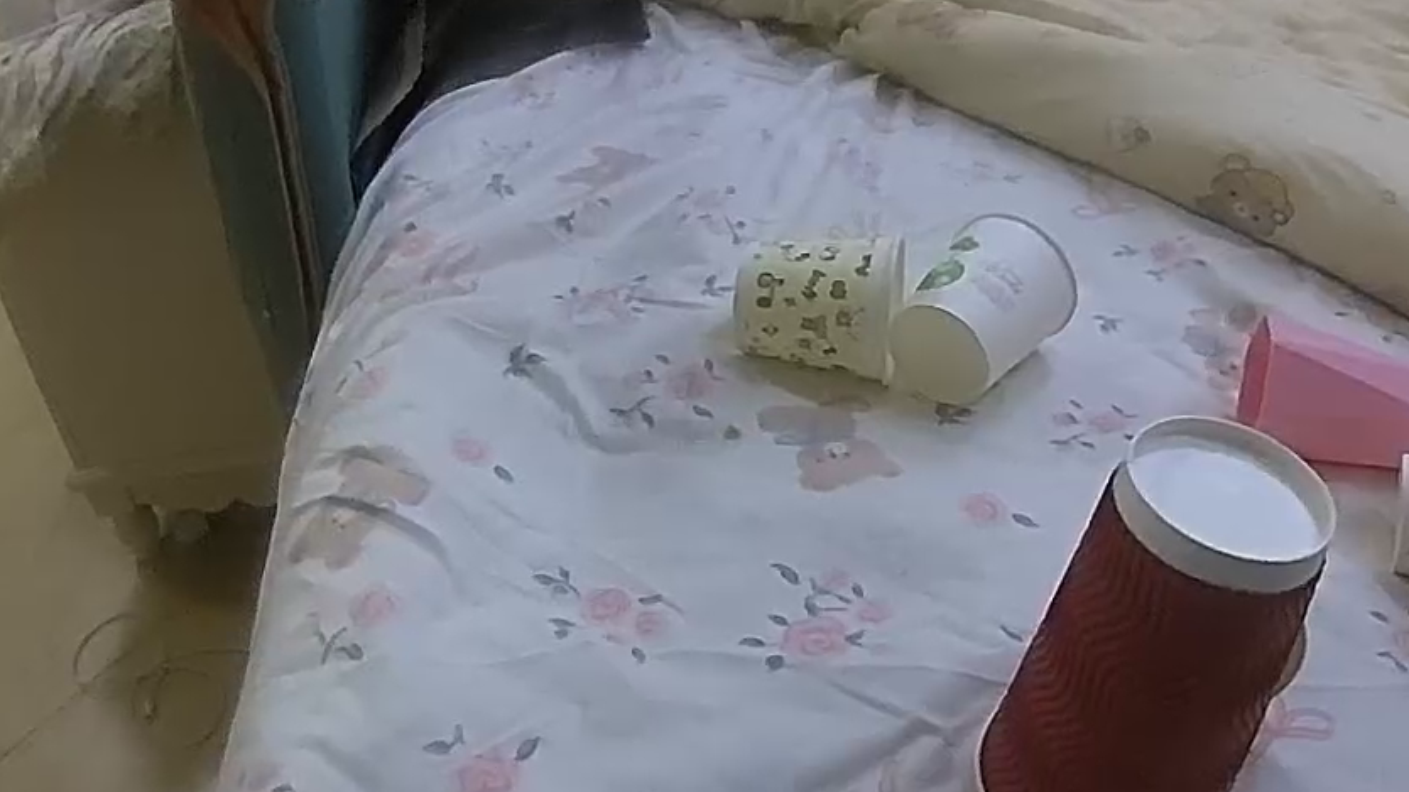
<question>The plain white cup seen at column 995, row 292 is staying where it is; to get the dark red ribbed paper cup seen at column 1117, row 742 there, must it go farther from the camera or closer to it?
A. farther B. closer</question>
<answer>A</answer>
<question>To sit in the horizontal centre of the image, should the plain white cup seen at column 995, row 292 move right or left?
A. left B. right</question>
<answer>A</answer>
<question>Considering only the image's vertical axis, to reach the dark red ribbed paper cup seen at column 1117, row 742, which way does the plain white cup seen at column 995, row 292 need to move?
A. down B. up</question>
<answer>A</answer>
<question>Is a gripper opening of 4.6 centimeters too small to fit around the plain white cup seen at column 995, row 292?
A. Yes B. No</question>
<answer>A</answer>
<question>Would the dark red ribbed paper cup seen at column 1117, row 742 have to shift to the right or to the left to be centred horizontally in the shot?
A. left B. right</question>
<answer>A</answer>
